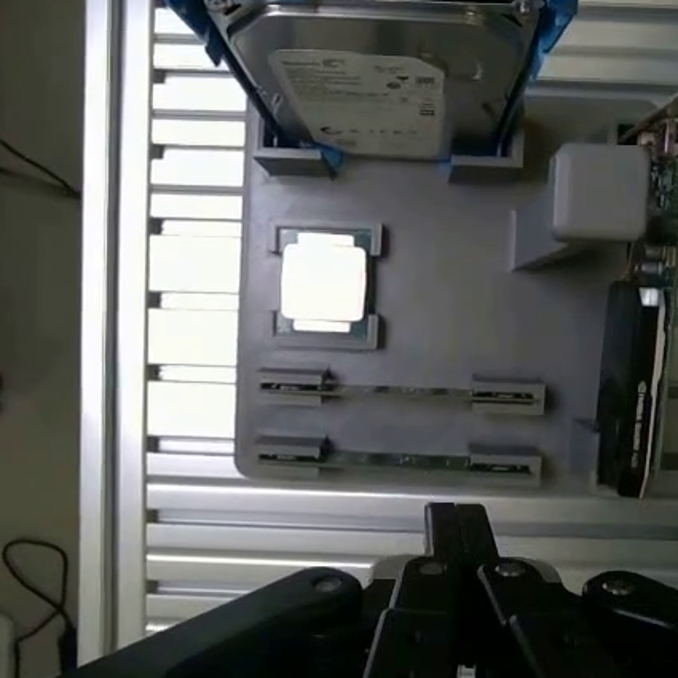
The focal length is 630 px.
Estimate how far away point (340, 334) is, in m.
0.324
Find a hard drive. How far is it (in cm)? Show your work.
Pixel: (375, 83)
Edge pixels: (211, 57), (543, 57)
Span in pixels = 543 - 211 = 332 px
Actual span ≈ 11.1 cm
Distance from the camera = focal length · actual span / span in pixels = 630 · 11.1 / 332 = 21.1 cm
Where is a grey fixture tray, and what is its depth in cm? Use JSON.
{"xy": [425, 305], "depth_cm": 33.2}
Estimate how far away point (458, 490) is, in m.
0.347
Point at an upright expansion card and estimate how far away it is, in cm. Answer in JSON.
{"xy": [637, 393], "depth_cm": 25.7}
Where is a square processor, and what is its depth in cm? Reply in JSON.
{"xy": [326, 286], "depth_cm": 31.9}
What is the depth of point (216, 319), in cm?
34.5
